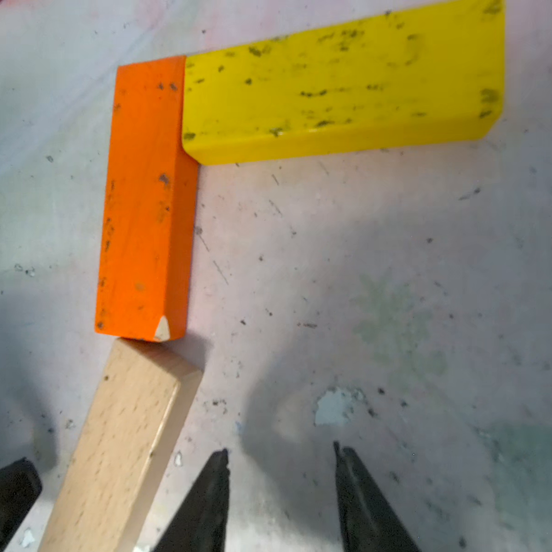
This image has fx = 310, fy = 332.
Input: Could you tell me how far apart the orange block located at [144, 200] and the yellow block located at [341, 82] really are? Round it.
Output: 7 cm
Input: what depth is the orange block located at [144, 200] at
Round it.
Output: Somewhere near 10 cm.
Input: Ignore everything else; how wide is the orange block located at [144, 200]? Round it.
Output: 3 cm wide.
